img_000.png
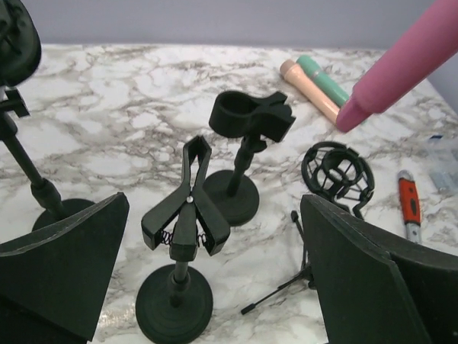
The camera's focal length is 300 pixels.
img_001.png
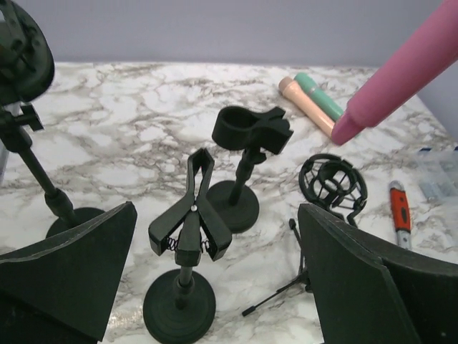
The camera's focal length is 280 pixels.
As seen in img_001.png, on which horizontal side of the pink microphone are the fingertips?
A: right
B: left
B
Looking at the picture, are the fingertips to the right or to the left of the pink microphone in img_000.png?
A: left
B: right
A
